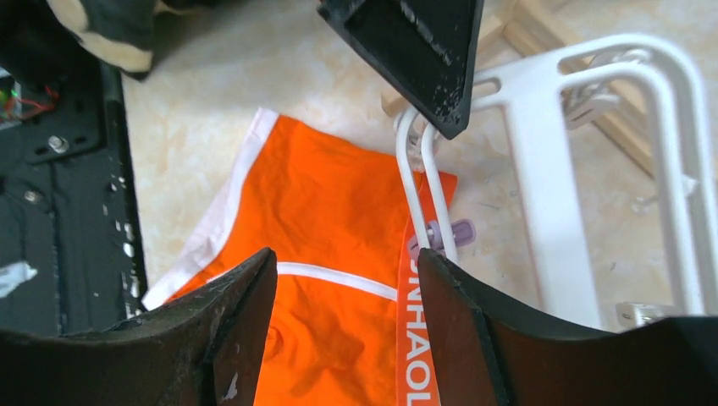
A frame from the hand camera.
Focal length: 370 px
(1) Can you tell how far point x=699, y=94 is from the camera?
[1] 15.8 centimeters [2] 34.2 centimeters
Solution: 1
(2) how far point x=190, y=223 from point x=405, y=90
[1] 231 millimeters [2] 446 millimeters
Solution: 1
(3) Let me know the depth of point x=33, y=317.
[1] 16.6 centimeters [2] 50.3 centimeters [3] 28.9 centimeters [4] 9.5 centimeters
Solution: 3
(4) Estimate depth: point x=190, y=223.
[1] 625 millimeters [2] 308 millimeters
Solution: 2
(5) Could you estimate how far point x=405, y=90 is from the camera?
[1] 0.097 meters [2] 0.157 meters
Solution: 2
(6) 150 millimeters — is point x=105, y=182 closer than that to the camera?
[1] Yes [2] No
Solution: 2
